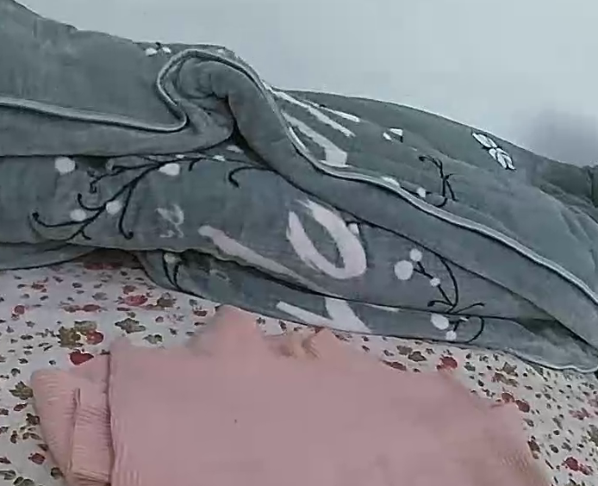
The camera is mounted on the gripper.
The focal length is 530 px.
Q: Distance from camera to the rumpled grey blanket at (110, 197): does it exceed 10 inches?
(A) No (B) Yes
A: B
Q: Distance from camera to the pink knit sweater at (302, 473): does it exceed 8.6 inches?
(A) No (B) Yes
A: B
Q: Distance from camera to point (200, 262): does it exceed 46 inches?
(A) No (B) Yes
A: A
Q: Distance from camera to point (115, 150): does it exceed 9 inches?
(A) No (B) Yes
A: B
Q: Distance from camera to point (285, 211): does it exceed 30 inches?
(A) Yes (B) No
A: B
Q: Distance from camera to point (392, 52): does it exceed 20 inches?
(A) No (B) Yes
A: B
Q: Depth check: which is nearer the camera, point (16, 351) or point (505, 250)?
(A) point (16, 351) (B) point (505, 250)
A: A
